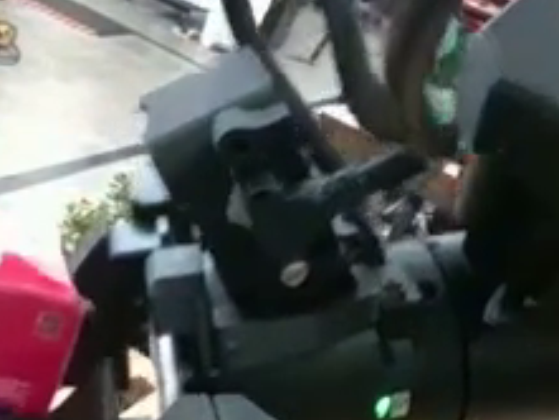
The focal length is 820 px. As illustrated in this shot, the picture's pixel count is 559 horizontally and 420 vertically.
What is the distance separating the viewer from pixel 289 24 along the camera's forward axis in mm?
6148

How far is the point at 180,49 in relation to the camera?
5.490 m

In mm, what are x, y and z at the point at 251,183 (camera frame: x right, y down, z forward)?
(-7, -6, 186)

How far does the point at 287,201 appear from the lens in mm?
187

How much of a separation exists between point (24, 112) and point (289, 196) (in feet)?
11.596

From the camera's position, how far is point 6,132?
323.3 centimetres

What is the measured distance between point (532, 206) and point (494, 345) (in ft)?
0.139

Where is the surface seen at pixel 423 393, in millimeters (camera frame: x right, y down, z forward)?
(35, 46, 210)

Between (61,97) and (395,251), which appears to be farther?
(61,97)

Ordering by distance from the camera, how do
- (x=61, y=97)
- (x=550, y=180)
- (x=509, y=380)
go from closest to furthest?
(x=550, y=180) → (x=509, y=380) → (x=61, y=97)

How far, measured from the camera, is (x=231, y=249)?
19.6cm

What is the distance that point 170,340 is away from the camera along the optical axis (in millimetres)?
200

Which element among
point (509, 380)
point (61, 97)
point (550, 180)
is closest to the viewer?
point (550, 180)

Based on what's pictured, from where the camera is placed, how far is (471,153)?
0.190 metres

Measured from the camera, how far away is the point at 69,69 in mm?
4340

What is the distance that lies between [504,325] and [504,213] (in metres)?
0.033

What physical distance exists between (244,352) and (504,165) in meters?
0.072

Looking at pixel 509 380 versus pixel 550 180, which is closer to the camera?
pixel 550 180

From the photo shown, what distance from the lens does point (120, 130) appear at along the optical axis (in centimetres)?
379.1

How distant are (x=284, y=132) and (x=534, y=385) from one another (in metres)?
0.093

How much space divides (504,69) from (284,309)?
74 mm

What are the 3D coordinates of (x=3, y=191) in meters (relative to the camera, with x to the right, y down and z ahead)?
(-0.963, -0.070, 2.773)
